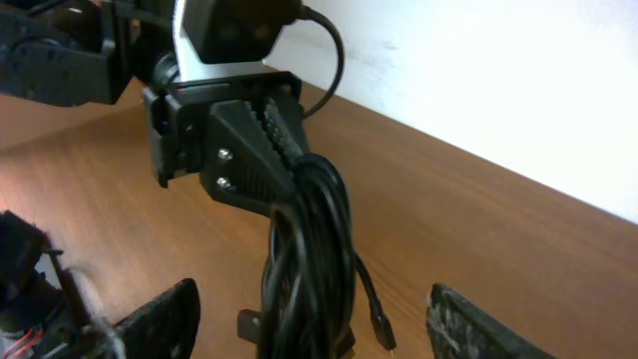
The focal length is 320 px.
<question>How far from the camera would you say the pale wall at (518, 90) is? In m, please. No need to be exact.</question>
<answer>Approximately 0.59 meters.</answer>
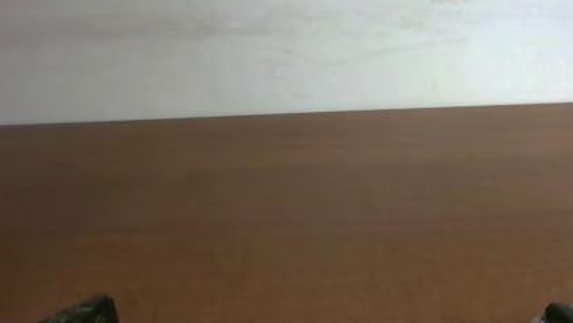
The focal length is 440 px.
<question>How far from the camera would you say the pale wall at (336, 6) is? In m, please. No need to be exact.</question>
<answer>Approximately 0.56 meters.</answer>
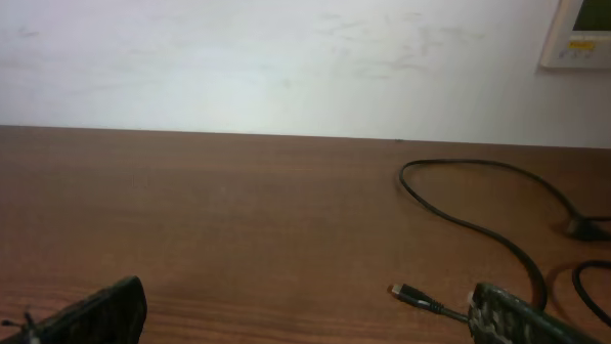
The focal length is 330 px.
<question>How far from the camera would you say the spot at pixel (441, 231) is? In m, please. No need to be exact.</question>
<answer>Approximately 0.39 meters.</answer>
